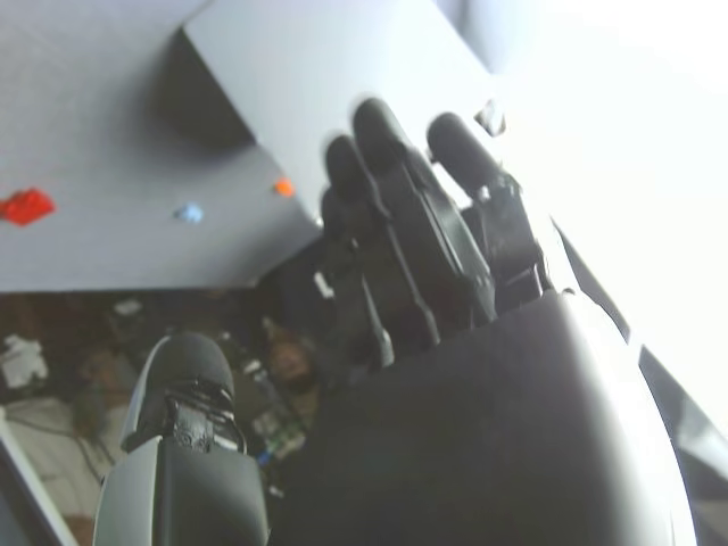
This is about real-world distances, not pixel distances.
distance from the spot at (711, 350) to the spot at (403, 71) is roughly 50.7 cm
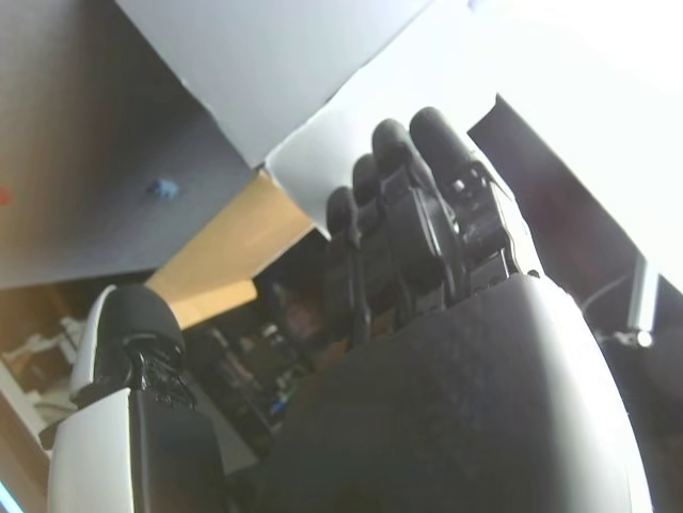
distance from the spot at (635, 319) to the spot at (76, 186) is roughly 66.6 cm
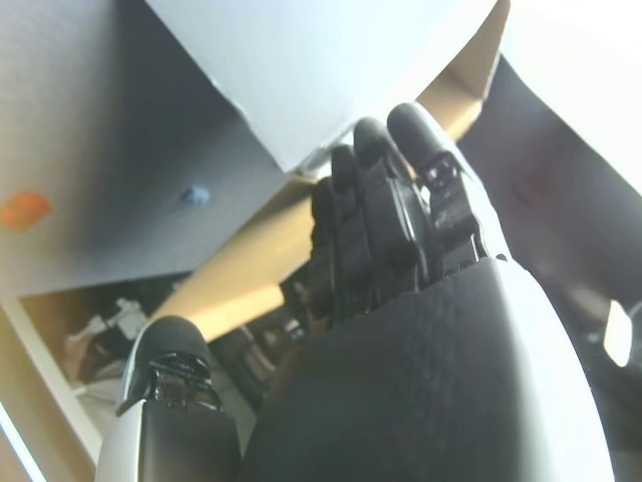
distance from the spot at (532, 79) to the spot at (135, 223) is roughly 53.0 cm
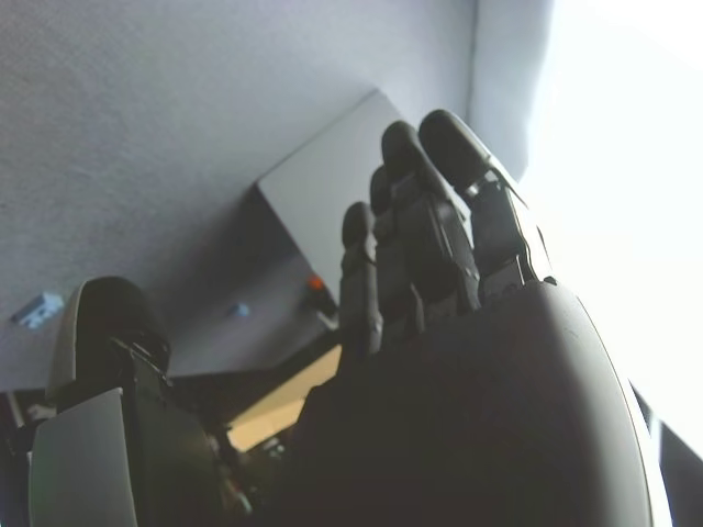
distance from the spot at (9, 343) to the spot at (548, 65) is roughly 52.9 cm
